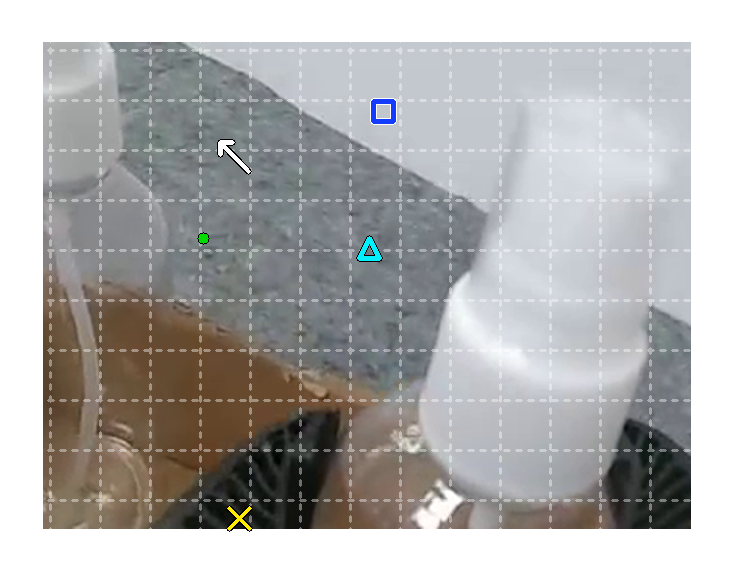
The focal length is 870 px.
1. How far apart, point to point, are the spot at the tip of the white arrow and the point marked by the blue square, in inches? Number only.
3
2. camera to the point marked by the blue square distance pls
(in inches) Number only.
14
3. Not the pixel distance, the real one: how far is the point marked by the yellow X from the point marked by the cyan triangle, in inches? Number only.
10
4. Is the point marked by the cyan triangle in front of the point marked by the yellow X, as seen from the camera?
No
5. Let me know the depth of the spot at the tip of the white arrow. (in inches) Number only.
14
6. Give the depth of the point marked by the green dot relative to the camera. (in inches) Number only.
13
